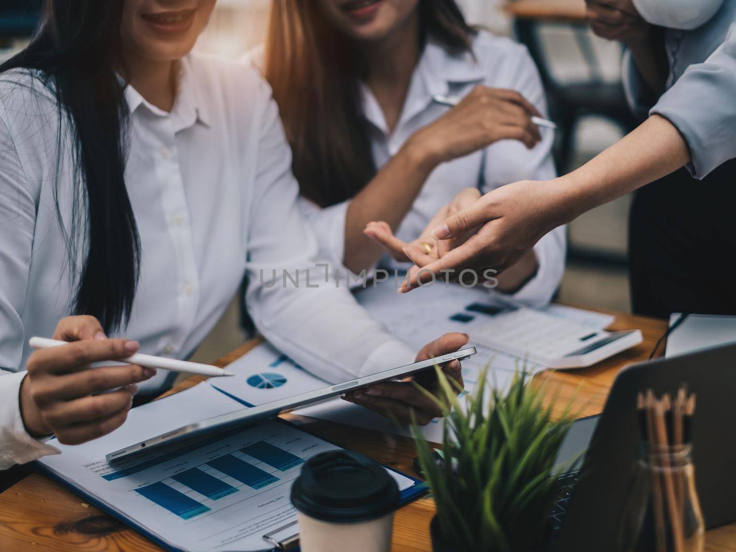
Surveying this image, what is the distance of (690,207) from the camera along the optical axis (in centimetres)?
120

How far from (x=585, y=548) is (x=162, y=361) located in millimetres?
368

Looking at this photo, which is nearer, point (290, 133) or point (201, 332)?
point (201, 332)

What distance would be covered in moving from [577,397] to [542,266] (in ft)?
1.13

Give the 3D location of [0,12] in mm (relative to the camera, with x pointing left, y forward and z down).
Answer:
(1722, 3453, -1233)

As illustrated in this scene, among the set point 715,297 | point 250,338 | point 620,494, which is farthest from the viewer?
point 250,338

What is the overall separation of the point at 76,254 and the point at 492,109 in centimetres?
67

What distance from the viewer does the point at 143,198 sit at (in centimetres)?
102

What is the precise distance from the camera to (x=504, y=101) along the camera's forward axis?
1203mm

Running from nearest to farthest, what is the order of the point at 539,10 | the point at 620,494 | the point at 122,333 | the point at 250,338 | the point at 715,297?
the point at 620,494, the point at 122,333, the point at 715,297, the point at 250,338, the point at 539,10

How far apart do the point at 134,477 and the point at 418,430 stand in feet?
1.04

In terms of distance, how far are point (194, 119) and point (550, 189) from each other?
56 centimetres

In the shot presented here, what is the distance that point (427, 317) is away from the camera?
1.15 meters

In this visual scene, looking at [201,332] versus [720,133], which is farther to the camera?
[201,332]

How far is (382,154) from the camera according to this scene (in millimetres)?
1422

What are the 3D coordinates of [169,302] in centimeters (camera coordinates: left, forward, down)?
(28, 104, 4)

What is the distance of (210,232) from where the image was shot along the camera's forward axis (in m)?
1.11

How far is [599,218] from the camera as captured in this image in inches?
147

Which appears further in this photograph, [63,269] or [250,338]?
[250,338]

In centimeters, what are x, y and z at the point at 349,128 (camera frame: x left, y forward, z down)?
(3, 136, -27)

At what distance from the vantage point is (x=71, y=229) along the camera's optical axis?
3.03 feet

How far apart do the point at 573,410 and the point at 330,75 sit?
2.63 feet

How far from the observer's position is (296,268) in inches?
45.6
